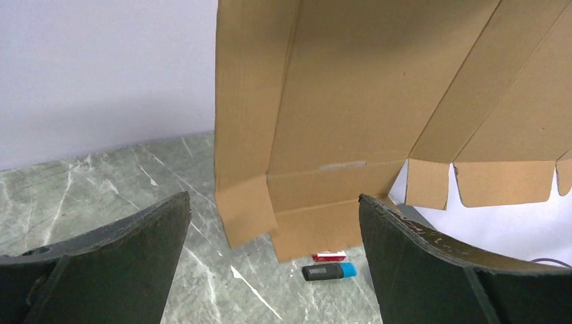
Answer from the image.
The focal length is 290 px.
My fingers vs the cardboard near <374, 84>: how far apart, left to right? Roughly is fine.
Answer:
8 cm right
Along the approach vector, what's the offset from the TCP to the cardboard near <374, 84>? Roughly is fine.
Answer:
14 cm
